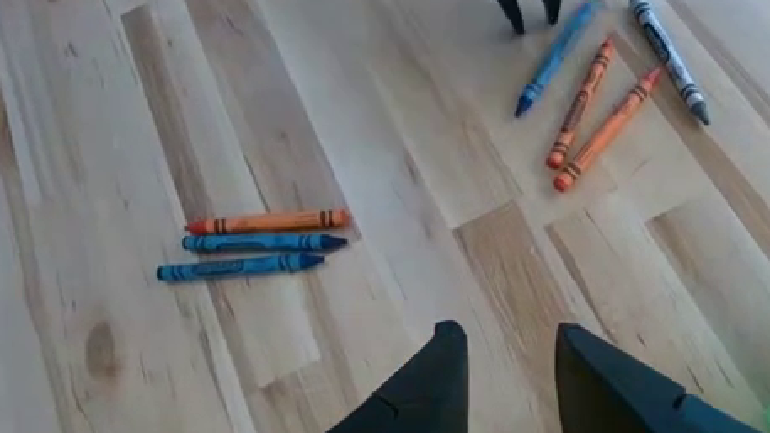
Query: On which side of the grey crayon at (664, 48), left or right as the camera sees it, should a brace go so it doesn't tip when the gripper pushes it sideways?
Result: right
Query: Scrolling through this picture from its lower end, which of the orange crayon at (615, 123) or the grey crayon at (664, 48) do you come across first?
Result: the orange crayon
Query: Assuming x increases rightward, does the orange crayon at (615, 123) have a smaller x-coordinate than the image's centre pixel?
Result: no
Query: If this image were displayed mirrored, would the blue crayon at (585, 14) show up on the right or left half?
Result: left
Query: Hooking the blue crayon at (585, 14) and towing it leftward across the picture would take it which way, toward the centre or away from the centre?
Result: toward the centre
